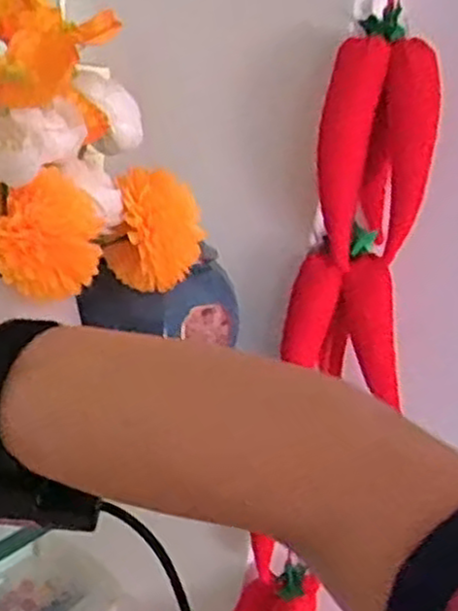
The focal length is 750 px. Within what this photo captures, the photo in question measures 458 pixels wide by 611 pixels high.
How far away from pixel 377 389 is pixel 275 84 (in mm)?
224

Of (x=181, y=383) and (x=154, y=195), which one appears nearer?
(x=181, y=383)

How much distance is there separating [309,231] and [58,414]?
1.022 ft

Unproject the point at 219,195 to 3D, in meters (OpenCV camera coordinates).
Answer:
(-0.008, -0.080, 0.591)

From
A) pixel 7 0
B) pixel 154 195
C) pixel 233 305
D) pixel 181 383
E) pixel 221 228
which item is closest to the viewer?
pixel 181 383

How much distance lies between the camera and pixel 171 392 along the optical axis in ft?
0.890

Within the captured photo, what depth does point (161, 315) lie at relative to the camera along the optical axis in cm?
46.9

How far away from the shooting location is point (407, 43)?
51.3cm

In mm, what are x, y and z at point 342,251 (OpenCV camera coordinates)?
(76, -34, 530)

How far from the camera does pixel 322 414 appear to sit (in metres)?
0.272

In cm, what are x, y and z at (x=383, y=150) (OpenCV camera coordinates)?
(10.3, -10.1, 54.0)

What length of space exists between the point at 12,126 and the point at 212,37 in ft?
0.805

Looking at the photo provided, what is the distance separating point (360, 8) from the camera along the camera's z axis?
20.54 inches

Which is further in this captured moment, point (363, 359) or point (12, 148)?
point (363, 359)

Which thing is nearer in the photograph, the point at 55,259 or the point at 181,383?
the point at 181,383

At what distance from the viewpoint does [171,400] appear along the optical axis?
0.270 meters

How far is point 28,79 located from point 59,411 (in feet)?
0.526

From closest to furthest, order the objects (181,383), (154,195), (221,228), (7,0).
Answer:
(181,383) → (7,0) → (154,195) → (221,228)

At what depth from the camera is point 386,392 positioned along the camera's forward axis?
0.563m

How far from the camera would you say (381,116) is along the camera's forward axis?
0.532 meters

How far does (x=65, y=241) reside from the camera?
37.7 cm

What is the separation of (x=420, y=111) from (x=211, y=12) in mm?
163
